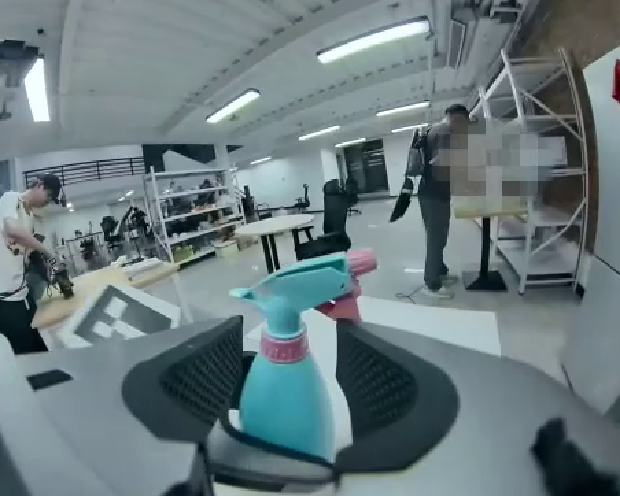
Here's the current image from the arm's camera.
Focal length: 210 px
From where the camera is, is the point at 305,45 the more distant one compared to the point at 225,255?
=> No
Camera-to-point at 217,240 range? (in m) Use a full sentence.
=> Looking through the camera, the point at 217,240 is about 4.36 m away.
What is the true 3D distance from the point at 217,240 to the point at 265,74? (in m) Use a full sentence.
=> The vector from the point at 217,240 to the point at 265,74 has a length of 3.44 m.
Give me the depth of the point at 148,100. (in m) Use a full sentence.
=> The point at 148,100 is at a depth of 2.00 m.
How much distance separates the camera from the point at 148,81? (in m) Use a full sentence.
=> The point at 148,81 is at a depth of 1.61 m.
